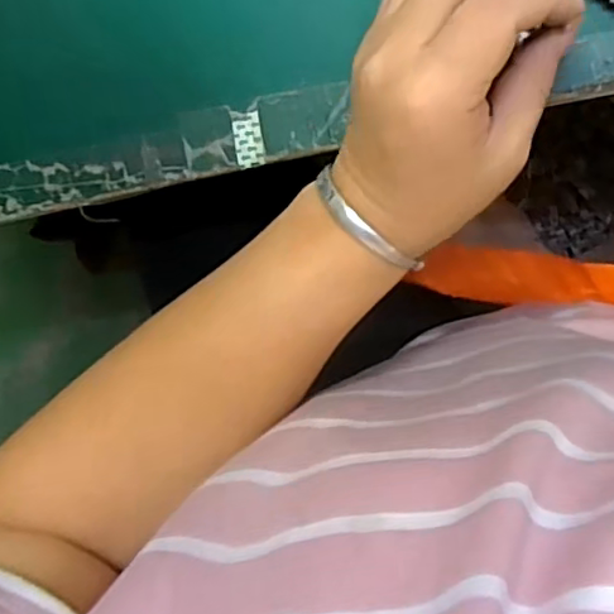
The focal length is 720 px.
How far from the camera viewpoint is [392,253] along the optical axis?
0.277 metres

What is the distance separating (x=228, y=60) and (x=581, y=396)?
207 mm

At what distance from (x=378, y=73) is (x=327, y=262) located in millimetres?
75

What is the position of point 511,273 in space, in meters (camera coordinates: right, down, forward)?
(0.128, -0.023, 0.440)

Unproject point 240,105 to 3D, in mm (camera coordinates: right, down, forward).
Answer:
(-29, -93, 320)

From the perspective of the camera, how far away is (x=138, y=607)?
0.674 feet

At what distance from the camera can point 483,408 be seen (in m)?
0.275

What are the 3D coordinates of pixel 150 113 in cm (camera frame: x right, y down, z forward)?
(-7.1, -9.2, 33.2)

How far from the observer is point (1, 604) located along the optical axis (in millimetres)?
225

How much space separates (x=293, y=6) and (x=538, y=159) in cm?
53.1

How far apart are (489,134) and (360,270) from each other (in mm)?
71

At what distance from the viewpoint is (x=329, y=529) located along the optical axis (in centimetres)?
22.1

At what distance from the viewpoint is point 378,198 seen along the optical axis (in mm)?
259

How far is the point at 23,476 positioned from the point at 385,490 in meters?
0.136

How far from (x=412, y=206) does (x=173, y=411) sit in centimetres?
11.5

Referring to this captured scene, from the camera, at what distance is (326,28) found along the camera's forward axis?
11.98 inches

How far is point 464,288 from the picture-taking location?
45.6 cm

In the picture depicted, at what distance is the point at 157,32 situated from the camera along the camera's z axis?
0.326 m
